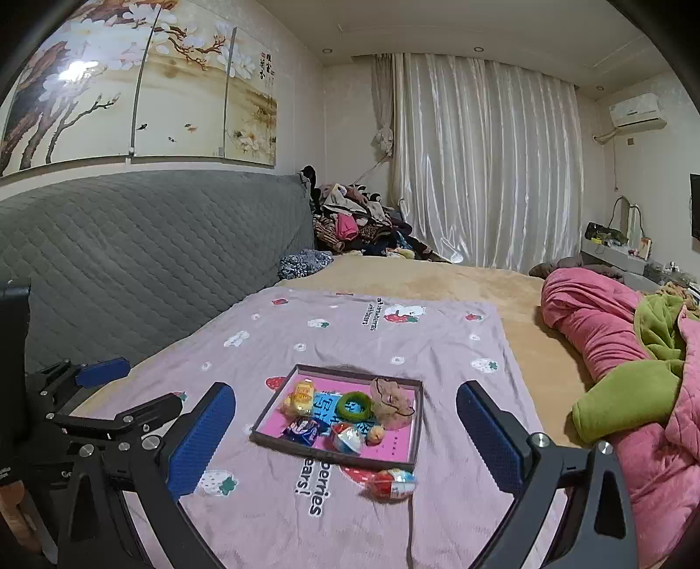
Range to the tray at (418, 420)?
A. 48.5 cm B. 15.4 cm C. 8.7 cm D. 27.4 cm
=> A
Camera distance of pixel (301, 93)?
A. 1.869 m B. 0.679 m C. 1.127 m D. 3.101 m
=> A
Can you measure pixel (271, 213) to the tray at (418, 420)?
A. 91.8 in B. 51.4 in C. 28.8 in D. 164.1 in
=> B
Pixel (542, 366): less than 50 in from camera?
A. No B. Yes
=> B
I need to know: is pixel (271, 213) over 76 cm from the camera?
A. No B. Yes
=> B
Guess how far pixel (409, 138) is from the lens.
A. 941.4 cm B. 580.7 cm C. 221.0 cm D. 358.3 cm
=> C
